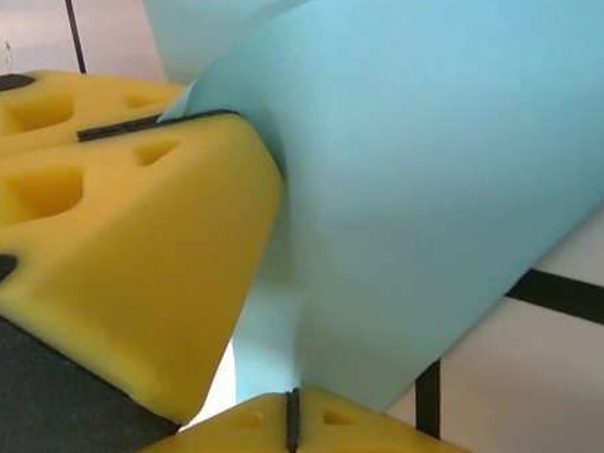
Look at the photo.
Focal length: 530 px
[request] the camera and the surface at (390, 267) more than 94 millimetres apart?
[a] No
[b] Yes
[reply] a
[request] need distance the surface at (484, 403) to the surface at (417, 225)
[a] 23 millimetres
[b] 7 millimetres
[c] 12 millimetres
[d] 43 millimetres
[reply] a
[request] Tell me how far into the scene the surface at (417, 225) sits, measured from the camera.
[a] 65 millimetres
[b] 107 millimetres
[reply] a
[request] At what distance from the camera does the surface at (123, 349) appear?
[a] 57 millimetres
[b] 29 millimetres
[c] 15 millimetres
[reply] a
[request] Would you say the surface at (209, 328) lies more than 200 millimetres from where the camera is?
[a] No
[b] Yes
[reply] a
